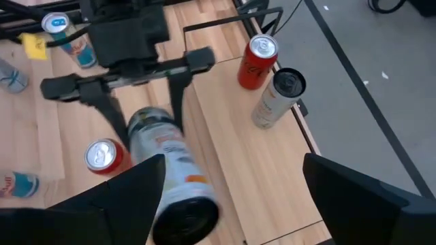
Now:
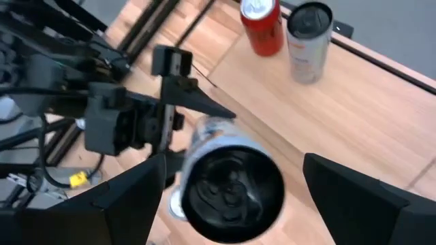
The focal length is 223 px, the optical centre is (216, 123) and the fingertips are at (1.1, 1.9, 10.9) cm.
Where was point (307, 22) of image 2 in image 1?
[288, 82]
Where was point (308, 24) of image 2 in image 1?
[287, 84]
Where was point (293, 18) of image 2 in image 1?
[281, 73]
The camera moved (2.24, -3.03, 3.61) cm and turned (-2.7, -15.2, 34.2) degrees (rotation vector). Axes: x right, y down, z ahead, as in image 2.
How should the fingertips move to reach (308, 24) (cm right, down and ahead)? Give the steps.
Same point in image 1: (287, 84)
Lens distortion: small, but there's too little parallax to triangulate reliably
Estimated depth ≈ 28.1 cm
Right of the camera ≈ 11.8 cm
Down from the camera ≈ -12.5 cm
From the fingertips = (right, down, depth) - fingertips = (11.8, -12.5, 28.1) - (1.1, 1.9, 10.9) = (10.7, -14.4, 17.2) cm
Would closing now pinch that exact spot? no
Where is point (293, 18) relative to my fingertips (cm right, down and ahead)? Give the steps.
Same point in image 1: (281, 73)
Lens distortion: small, but there's too little parallax to triangulate reliably
Estimated depth ≈ 29.1 cm
Right of the camera ≈ 10.1 cm
Down from the camera ≈ -13.9 cm
From the fingertips = (right, down, depth) - fingertips = (10.1, -13.9, 29.1) - (1.1, 1.9, 10.9) = (9.0, -15.8, 18.2) cm
Would closing now pinch that exact spot? no
